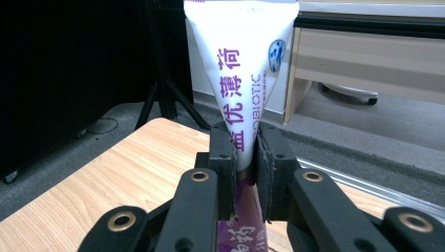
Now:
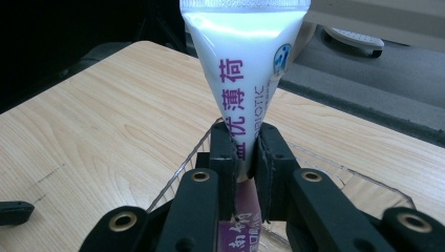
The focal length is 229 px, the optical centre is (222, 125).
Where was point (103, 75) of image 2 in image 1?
[126, 152]
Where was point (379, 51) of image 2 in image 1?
[374, 99]
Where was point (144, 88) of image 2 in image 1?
[161, 164]
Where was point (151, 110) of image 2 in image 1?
[168, 185]
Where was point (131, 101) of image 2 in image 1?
[151, 177]
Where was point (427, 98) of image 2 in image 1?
[429, 142]
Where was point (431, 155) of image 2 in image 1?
hidden
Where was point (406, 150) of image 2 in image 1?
hidden
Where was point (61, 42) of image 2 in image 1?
[82, 106]
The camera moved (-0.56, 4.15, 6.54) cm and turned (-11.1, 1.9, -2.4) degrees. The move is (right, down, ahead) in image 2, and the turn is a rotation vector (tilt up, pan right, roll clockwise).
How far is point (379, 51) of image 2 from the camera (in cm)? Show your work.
In image 1: (374, 99)
Lens distortion: small
Corrected for the turn = (374, 99) rotated by (11.1, -1.9, 2.4) degrees = (371, 60)
Shift in y = 60 - 51 = 9 px, too small to triangulate
Depth: about 148.8 cm
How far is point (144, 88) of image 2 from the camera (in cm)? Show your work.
In image 1: (161, 164)
Lens distortion: small
Corrected for the turn = (161, 164) rotated by (11.1, -1.9, 2.4) degrees = (153, 117)
Shift in y = 117 - 88 = 29 px
Pixels from centre = 117 - 125 = -8 px
Depth = (focal length * move down - pixels from centre * move ahead) / shift = (229 * 4.15 - (-8) * 6.54) / 29 = (950.35 - (-52.32)) / 29 = 1002.67 / 29 = 34.6 cm
